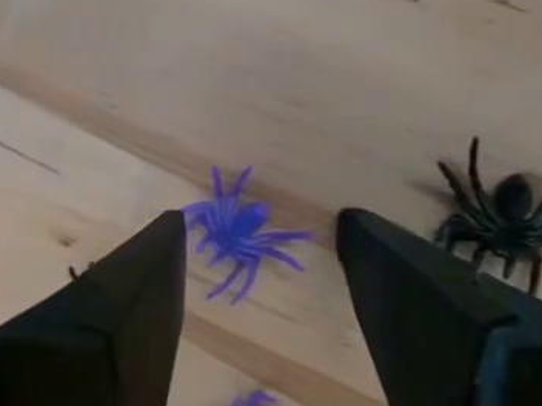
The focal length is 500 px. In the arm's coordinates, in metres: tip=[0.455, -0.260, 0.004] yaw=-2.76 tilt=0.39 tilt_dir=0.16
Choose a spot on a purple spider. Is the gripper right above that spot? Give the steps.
Purple spider: at (236, 229)
Going straight down, the gripper lands at: (278, 225)
Gap right in the image ≈ -0.010 m
Gap up in the image ≈ -0.003 m
Image right, in the arm's axes = (cos(yaw), sin(yaw)) = (cos(-2.76), sin(-2.76)) = (-0.928, -0.372)
Image up, in the arm's axes = (-sin(yaw), cos(yaw)) = (0.372, -0.928)
Move = gap right × image right + gap up × image up = -0.010 × (-0.928, -0.372) + (-0.003) × (0.372, -0.928) = (0.008, 0.007) m
Goal = tip + move = (0.455, -0.260) + (0.008, 0.007) = (0.463, -0.253) m
Length of the move = √(0.008² + 0.007²) = 0.011 m
Lined up (within 0.02 m)? 0.011 < 0.02, so yes
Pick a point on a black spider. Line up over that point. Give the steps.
Black spider: at (513, 214)
Going straight down, the gripper lands at: (278, 225)
Gap right in the image ≈ 0.046 m
Gap up in the image ≈ 0.010 m
Image right, in the arm's axes = (cos(yaw), sin(yaw)) = (cos(-2.76), sin(-2.76)) = (-0.928, -0.372)
Image up, in the arm's axes = (-sin(yaw), cos(yaw)) = (0.372, -0.928)
Move = gap right × image right + gap up × image up = 0.046 × (-0.928, -0.372) + 0.010 × (0.372, -0.928) = (-0.039, -0.026) m
Goal = tip + move = (0.455, -0.260) + (-0.039, -0.026) = (0.416, -0.286) m
Length of the move = √((-0.039)² + (-0.026)²) = 0.047 m
Already lined up (within 0.02 m)? 0.047 ≥ 0.02, so no
